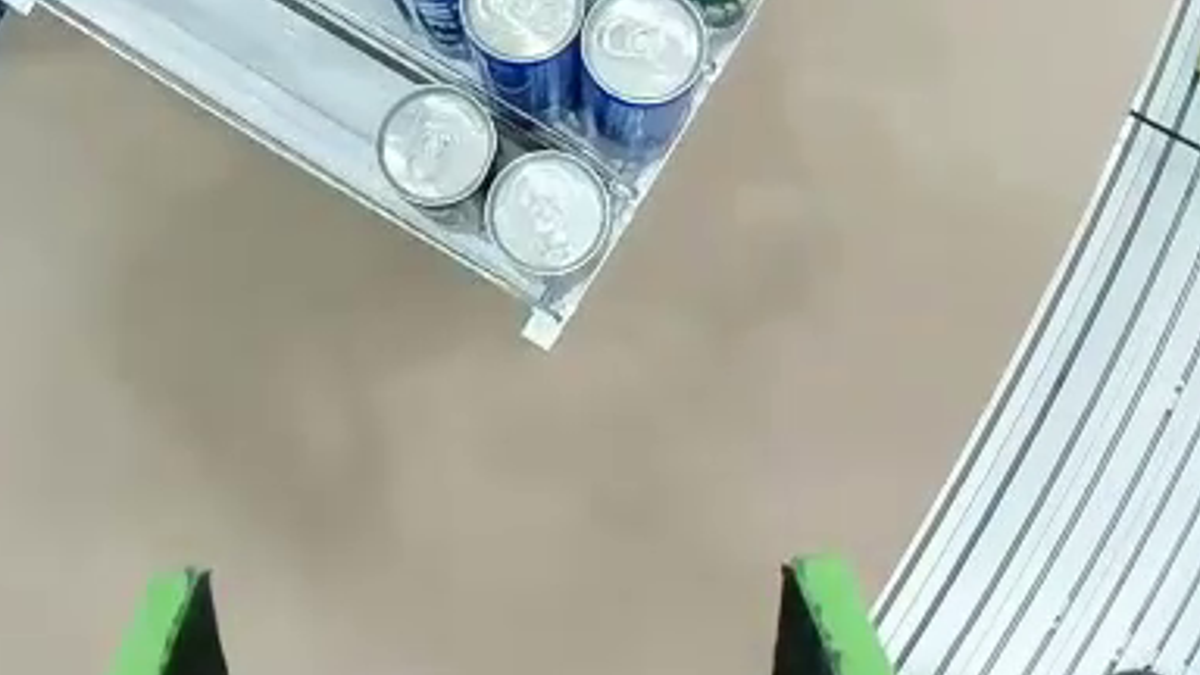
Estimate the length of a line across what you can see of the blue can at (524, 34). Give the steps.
Physical size ≈ 4.6 cm
Opposite edges: (467, 34), (579, 34)
Size in the image = 579 − 467 = 112 px
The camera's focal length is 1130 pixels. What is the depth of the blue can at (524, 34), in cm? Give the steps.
Distance = focal length × physical size ÷ size in the image = 1130 × 4.6 ÷ 112 = 46.4 cm
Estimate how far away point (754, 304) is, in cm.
58.0
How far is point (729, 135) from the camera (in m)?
0.59
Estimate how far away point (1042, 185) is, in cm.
57.6
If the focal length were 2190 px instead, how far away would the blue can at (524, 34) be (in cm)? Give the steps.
Distance = focal length × physical size ÷ size in the image = 2190 × 4.6 ÷ 112 = 89.9 cm
